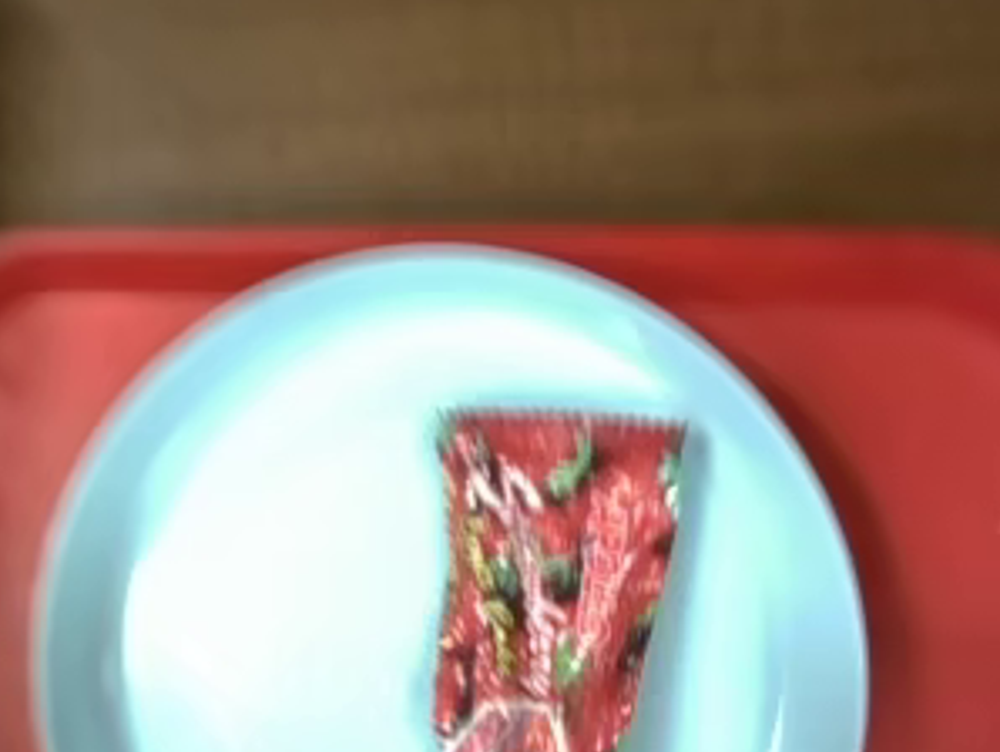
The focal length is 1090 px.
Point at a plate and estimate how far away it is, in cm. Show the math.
Pixel: (239, 599)
Edges: (35, 658), (864, 658)
Span in pixels = 864 − 35 = 829 px
True span ≈ 18.5 cm
Depth = focal length × true span / span in pixels = 1090 × 18.5 / 829 = 24.3 cm
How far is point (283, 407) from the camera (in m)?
0.267
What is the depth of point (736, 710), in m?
0.239
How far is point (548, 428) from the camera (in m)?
0.250
